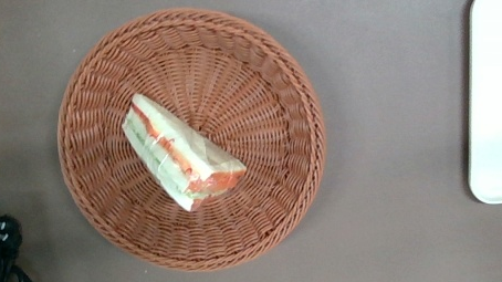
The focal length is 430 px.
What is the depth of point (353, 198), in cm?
54.3
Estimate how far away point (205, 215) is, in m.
0.535
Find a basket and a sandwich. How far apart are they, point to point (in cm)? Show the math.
Basket: at (275, 82), depth ≈ 48.2 cm
Sandwich: at (180, 153), depth ≈ 44.2 cm
Difference across the image ≈ 12.8 cm
Depth difference = 48.2 − 44.2 = 4.0 cm
Straight-line distance = √(difference across the image² + depth difference²) = √(12.8² + 4.0²) = 13.4 cm
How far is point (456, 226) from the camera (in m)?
0.554
